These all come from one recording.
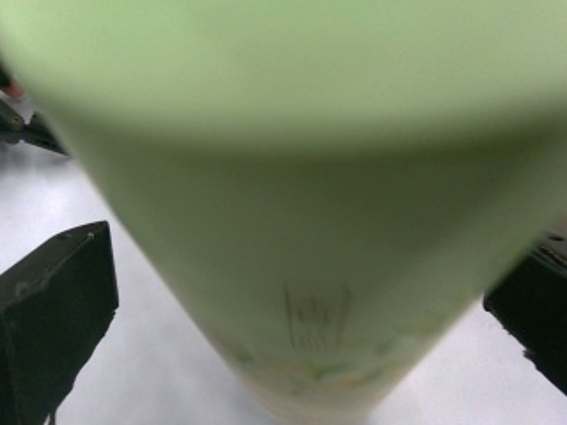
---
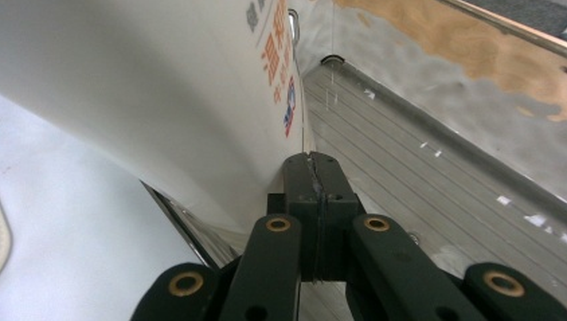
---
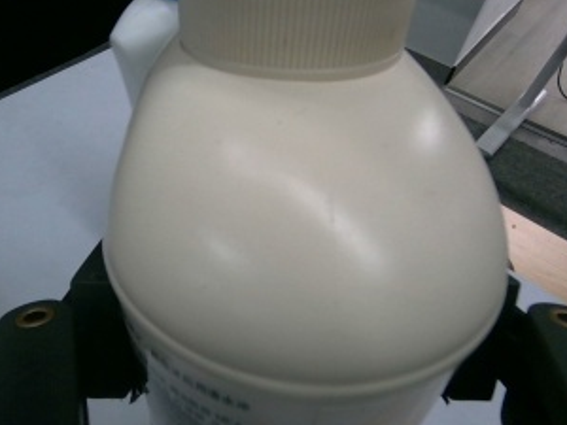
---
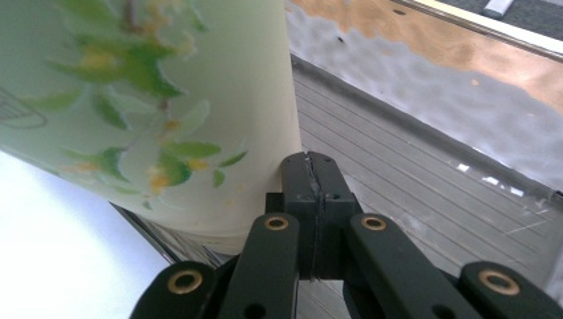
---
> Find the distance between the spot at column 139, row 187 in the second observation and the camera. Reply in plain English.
Somewhere near 7.8 inches.
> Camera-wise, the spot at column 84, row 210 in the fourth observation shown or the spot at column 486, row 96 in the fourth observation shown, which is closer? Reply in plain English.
Pretty sure it's the spot at column 486, row 96 in the fourth observation shown.
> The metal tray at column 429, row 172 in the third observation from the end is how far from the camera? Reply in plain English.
Maybe 6.9 inches.
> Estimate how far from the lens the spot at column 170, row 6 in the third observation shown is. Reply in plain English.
It's 8.9 inches away.
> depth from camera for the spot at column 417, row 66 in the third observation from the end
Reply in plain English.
Close to 6.9 inches.
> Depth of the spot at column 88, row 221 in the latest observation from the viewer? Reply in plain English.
The depth is 7.4 inches.
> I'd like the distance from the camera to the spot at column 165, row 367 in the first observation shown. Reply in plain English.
Around 7.6 inches.
